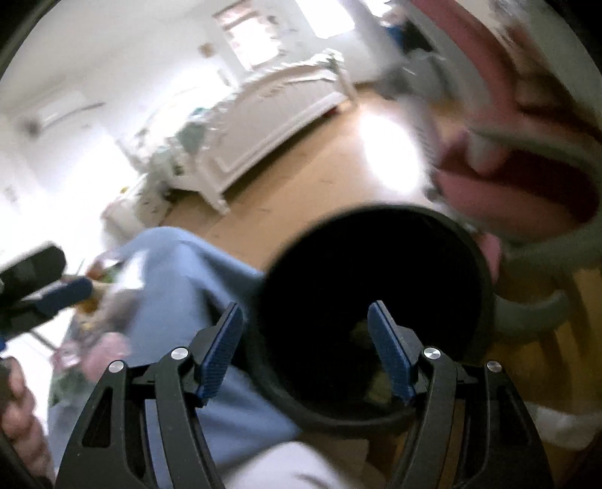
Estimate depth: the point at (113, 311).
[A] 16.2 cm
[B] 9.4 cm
[A] 16.2 cm
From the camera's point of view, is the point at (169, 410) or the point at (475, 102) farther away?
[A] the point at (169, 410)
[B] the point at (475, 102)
[B] the point at (475, 102)
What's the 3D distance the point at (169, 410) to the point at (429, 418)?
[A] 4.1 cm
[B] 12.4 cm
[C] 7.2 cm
[C] 7.2 cm
